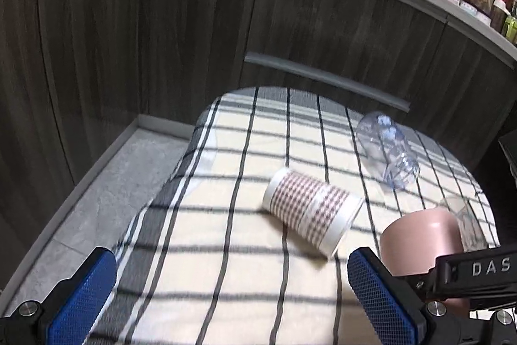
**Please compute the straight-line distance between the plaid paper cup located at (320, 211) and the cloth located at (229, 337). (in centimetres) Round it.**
about 14 cm

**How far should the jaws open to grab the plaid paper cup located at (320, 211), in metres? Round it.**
about 0.06 m

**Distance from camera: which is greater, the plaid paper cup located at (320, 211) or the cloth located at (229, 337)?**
the plaid paper cup

